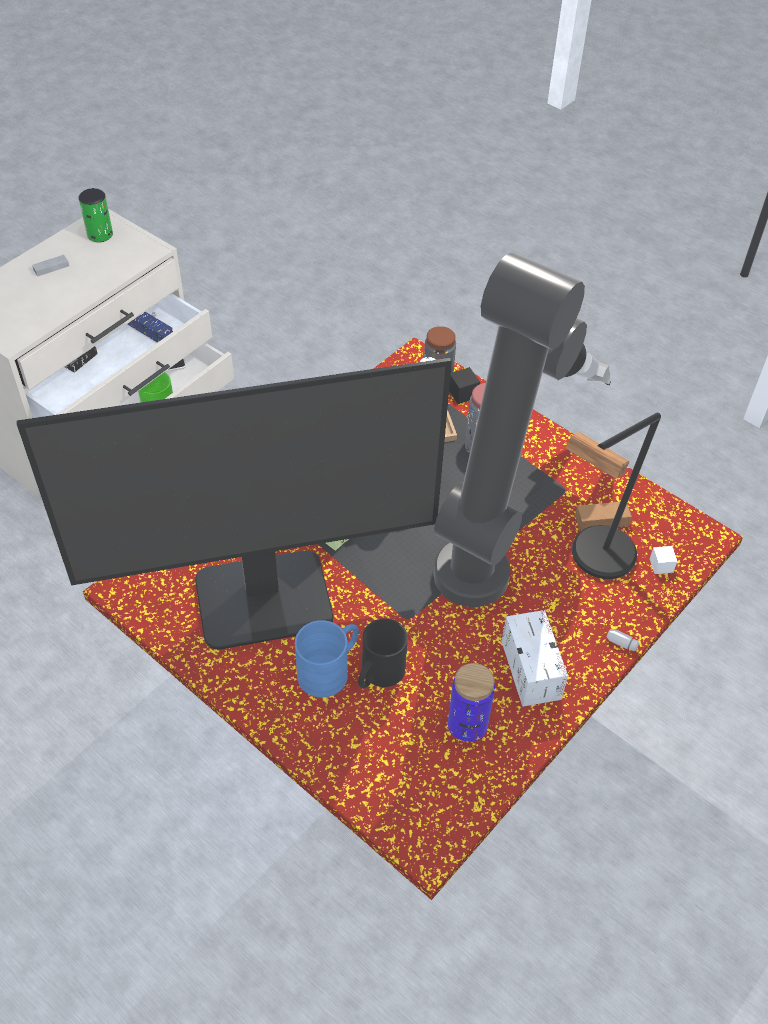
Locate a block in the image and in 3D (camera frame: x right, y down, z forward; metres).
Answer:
[663,560], at (0.488, 0.085, 1.962)

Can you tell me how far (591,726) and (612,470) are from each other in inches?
46.41

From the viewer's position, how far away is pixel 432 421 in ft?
5.49

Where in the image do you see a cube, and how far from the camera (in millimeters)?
[463,384], 2210 millimeters

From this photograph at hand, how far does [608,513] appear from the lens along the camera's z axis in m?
2.03

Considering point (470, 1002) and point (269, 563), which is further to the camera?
point (470, 1002)

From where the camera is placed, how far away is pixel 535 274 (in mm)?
1529

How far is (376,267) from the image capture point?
370.6cm

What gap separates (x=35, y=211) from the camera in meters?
3.86

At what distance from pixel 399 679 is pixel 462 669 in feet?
0.57

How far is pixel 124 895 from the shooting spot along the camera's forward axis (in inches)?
93.68

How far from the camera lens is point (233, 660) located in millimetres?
1857

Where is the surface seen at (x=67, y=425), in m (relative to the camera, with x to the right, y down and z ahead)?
(-0.426, -0.117, 1.513)

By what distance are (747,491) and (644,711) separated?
795 mm

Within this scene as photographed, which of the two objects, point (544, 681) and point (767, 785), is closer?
point (544, 681)

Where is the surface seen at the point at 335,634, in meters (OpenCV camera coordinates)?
(-0.078, 0.197, 1.805)

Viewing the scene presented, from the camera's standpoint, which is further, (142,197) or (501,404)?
(142,197)

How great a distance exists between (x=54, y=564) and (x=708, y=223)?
2482 millimetres

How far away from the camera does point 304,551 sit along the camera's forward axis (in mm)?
1989
